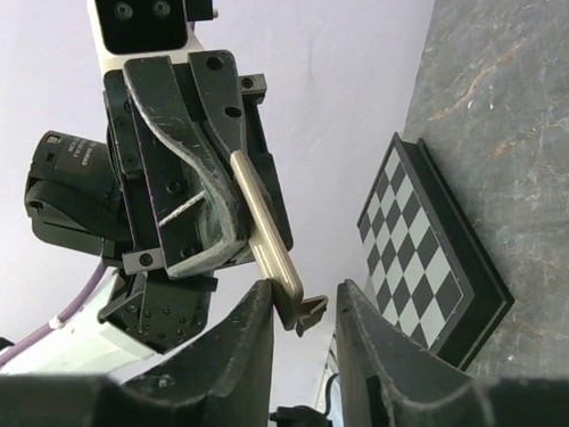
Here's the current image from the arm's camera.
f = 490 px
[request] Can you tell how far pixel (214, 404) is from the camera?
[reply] 58mm
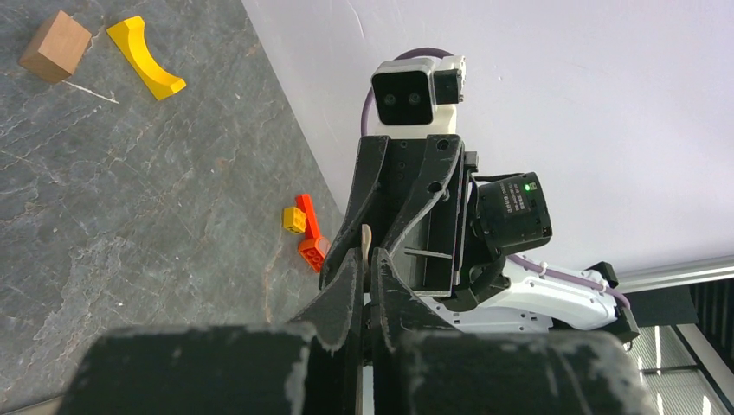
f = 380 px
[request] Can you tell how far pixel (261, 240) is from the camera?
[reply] 510mm
